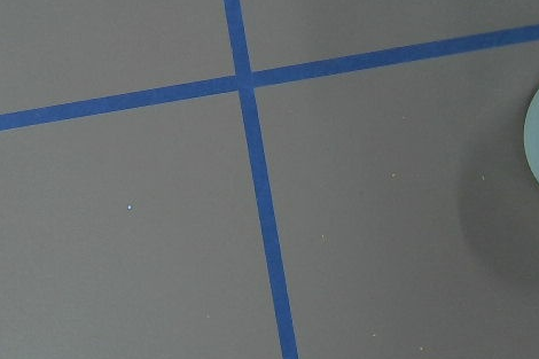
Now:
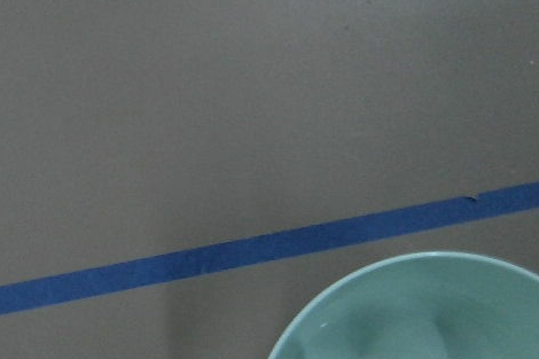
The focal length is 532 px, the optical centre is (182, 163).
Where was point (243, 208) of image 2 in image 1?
[521, 9]
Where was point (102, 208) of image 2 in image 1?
[437, 6]
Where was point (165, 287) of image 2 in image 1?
[472, 54]
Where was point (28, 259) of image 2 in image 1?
[394, 35]
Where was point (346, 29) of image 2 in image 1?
out of view
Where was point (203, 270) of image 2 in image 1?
[495, 45]
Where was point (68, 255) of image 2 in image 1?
[417, 33]
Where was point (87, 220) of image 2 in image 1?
[428, 14]
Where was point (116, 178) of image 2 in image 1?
out of view
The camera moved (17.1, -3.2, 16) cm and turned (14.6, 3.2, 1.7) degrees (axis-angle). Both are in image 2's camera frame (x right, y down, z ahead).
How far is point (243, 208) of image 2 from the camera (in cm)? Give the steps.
Match in image 1: (521, 9)
Lens distortion: small
Without the rotation = (521, 9) rotated by (-14.6, -3.2, -1.7) degrees = (466, 143)
Disparity in x = 466 − 243 = 223 px
Pixels from centre = 466 − 182 = 284 px
Depth = (focal length × move right − pixels from centre × move ahead) ÷ disparity = (532 × 17.1 − 284 × 16) ÷ 223 = (9097.2 − 4544) ÷ 223 = 4553.2 ÷ 223 = 20.4 cm
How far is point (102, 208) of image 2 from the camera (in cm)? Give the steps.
Match in image 1: (437, 6)
Lens distortion: small
Without the rotation = (437, 6) rotated by (-14.6, -3.2, -1.7) degrees = (389, 141)
Disparity in x = 389 − 102 = 287 px
Pixels from centre = 389 − 182 = 207 px
Depth = (focal length × move right − pixels from centre × move ahead) ÷ disparity = (532 × 17.1 − 207 × 16) ÷ 287 = (9097.2 − 3312) ÷ 287 = 5785.2 ÷ 287 = 20.2 cm
